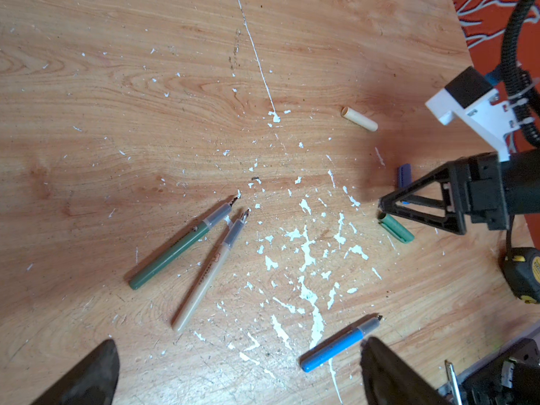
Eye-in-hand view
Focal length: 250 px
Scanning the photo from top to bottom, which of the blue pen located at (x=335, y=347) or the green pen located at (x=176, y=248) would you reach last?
The blue pen
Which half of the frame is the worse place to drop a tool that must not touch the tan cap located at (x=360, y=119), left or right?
Right
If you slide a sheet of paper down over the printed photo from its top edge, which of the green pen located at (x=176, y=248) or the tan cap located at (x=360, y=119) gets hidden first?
The tan cap
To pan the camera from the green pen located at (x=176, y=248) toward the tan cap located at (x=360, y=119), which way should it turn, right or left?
Right
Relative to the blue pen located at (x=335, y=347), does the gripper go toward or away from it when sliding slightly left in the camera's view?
Away from
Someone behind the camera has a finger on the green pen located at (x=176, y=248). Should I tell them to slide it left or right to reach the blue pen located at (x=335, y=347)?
Right
